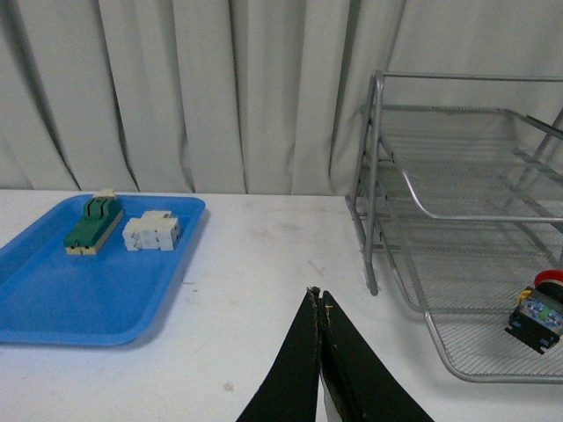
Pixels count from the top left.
Would you say the white breaker at (150, 232) sits under 1200 mm away from the camera? Return a boolean.
Answer: true
Would you say the rack at (376, 184) sits under 200 mm away from the camera? Return a boolean.
Answer: false
Would you say the green-and-cream switch block at (92, 227) sits under 1200 mm away from the camera? Return a boolean.
Answer: true
Would you say the spot at (560, 121) sits under 1000 mm away from the camera? Return a boolean.
Answer: true
Would you say the spot at (97, 246) sits under 300 mm away from the camera? Return a boolean.
Answer: false
Would you say the spot at (255, 236) sits under 400 mm away from the camera? Return a boolean.
Answer: false
how much farther is the spot at (410, 391) compared to the spot at (366, 404)
(in millimetres) Reply in plain English.
Answer: It's 296 mm farther away.
